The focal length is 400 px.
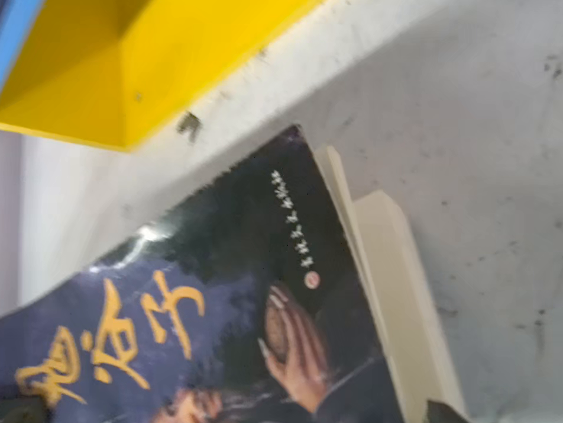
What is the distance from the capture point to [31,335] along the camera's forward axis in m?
0.189

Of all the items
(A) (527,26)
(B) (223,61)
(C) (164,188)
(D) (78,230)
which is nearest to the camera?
(A) (527,26)

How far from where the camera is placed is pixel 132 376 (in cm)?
16.7

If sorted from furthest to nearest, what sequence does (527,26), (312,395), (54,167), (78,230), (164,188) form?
(54,167) > (78,230) > (164,188) > (527,26) > (312,395)

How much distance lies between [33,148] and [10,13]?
21.72 inches

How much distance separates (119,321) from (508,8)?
8.03 inches

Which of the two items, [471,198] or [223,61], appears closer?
[471,198]

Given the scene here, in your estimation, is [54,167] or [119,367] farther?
[54,167]

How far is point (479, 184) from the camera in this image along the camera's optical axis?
0.572 ft

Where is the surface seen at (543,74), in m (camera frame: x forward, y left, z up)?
(0.163, -0.096, 0.048)

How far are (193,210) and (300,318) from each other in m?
0.057

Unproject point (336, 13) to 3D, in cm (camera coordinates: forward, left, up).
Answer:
(22.7, -2.9, 10.4)

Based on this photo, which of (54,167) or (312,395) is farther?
(54,167)

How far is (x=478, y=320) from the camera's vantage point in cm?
17.1

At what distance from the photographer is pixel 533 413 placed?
158 millimetres

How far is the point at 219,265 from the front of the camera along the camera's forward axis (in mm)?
146

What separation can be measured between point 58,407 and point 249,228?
0.136m

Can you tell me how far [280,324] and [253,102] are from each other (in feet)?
0.566

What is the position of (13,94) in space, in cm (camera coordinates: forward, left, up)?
(29.5, 22.0, 9.0)

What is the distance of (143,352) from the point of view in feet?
0.542

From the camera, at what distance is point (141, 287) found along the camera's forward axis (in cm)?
16.7

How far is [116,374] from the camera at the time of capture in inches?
6.77
